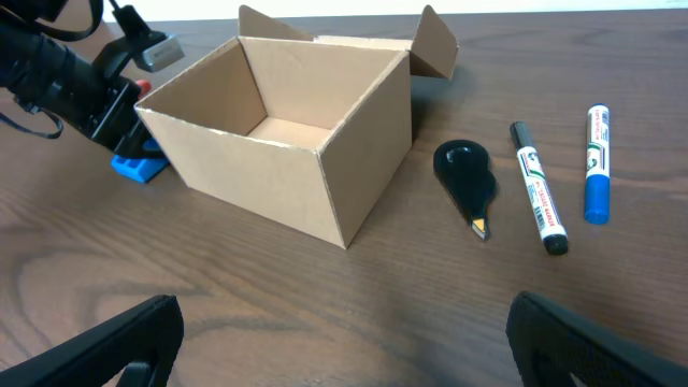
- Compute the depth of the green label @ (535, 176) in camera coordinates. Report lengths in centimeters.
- 27.1 centimeters
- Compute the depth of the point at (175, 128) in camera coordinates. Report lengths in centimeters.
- 27.2 centimeters
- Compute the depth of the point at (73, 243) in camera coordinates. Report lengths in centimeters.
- 33.4 centimeters
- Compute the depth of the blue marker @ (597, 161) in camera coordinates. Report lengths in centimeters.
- 27.2 centimeters
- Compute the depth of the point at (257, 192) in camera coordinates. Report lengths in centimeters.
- 27.8 centimeters
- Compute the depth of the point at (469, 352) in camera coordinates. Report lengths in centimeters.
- 20.7 centimeters
